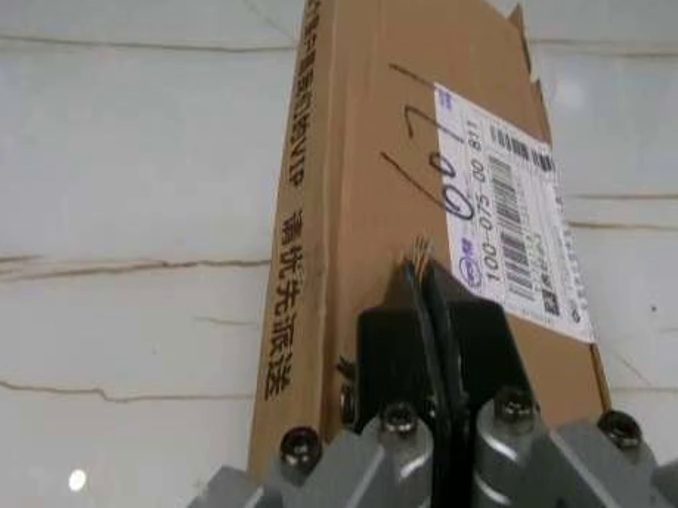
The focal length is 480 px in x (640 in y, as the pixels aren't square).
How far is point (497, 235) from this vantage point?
0.190 metres

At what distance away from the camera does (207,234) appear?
383 mm

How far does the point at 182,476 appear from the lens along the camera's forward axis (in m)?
0.265

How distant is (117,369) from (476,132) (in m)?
0.246

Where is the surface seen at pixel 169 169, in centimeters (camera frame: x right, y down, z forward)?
(-15.0, -5.6, 43.8)

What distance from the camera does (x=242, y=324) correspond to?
1.068ft

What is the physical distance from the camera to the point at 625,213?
1.179 feet

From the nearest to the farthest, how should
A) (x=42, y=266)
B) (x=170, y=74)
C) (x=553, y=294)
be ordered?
(x=553, y=294)
(x=42, y=266)
(x=170, y=74)

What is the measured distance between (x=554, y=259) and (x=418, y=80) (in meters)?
0.083

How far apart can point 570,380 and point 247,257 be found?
0.247m

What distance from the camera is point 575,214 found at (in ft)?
1.187

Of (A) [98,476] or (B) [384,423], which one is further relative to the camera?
(A) [98,476]

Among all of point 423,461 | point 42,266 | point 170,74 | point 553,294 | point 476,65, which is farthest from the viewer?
point 170,74

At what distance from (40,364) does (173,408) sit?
10.0cm

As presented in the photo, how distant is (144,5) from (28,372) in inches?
18.62

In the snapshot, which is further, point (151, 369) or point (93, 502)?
point (151, 369)

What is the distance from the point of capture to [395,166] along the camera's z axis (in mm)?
177

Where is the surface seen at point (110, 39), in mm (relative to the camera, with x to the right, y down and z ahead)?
(-279, -197, 612)

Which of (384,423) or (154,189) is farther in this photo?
(154,189)

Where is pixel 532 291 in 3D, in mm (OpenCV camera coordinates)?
(78, 11, 186)

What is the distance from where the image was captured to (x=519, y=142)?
0.226m

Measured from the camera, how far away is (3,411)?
301 mm

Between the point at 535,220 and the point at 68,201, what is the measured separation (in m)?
0.383
